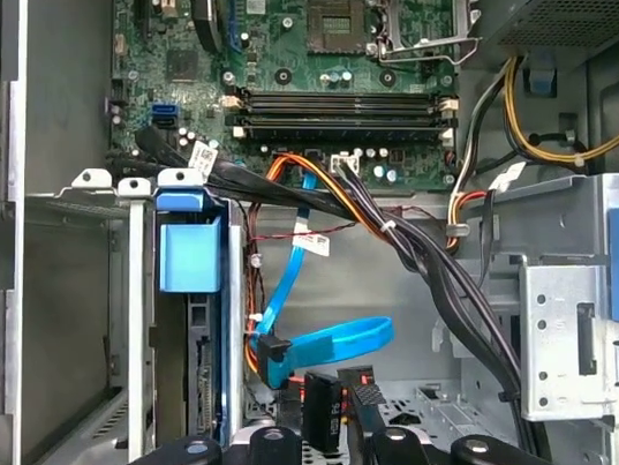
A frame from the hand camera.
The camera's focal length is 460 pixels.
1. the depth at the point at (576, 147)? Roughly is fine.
35 cm
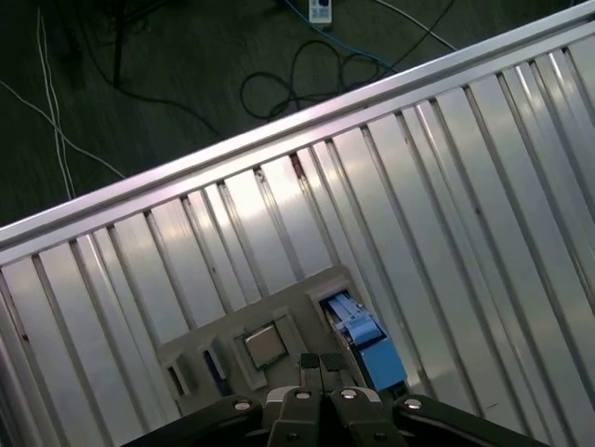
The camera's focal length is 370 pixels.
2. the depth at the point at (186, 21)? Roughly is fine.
121 cm
